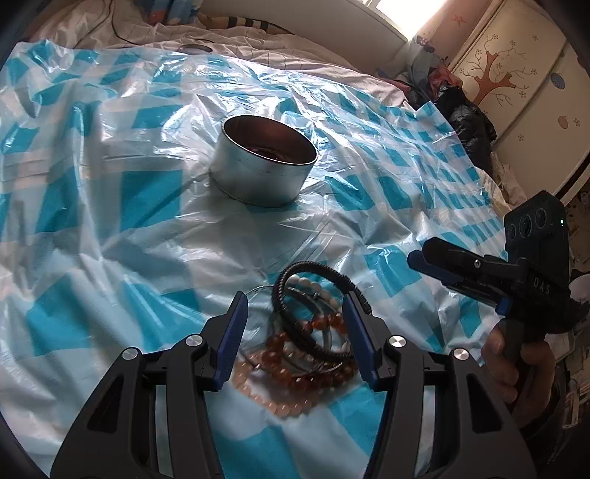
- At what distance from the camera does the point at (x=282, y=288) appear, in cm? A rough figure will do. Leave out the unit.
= 14
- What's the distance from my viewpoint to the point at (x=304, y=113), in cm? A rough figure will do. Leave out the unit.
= 38
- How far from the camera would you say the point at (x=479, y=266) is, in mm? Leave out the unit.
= 108
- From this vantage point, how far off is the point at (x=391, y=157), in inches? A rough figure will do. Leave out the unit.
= 16
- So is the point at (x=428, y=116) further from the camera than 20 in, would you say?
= yes
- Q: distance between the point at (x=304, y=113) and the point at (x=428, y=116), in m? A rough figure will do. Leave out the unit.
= 0.70
